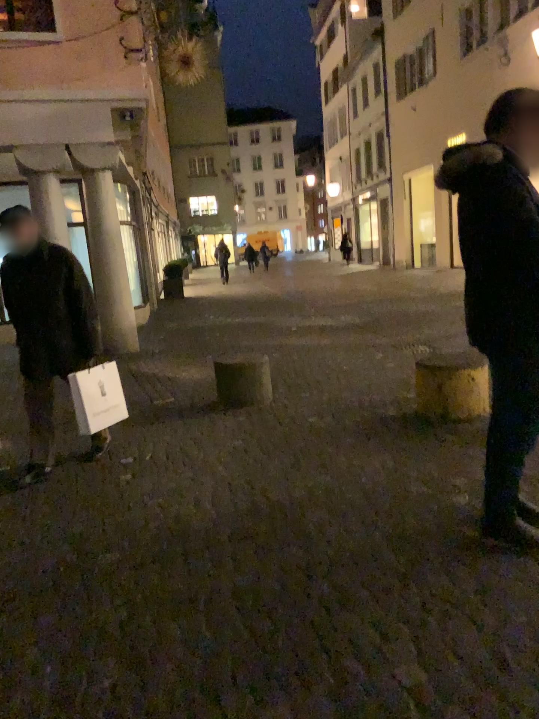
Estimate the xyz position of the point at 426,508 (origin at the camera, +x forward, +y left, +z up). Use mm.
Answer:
(2766, -739, -731)

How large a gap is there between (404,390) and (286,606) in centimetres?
297

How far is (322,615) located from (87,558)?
1142 millimetres

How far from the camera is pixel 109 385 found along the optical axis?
4035 millimetres

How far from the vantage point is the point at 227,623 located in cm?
204

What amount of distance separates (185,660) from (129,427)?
300 cm

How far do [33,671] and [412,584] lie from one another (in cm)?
132

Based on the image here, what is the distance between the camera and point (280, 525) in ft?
8.98

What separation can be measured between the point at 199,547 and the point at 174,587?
308 mm

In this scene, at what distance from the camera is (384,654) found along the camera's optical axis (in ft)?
5.93

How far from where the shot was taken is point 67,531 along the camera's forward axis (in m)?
2.93

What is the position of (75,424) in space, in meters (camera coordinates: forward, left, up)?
(3.97, 1.29, -0.49)

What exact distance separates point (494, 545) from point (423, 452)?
1.13 meters

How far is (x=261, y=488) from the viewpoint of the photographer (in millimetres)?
3186

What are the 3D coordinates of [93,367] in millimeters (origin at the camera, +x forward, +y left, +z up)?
(3957, 1172, -109)

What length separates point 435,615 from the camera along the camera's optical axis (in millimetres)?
1976

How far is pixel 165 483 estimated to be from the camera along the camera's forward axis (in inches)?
134

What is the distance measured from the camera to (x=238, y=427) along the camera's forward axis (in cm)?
436
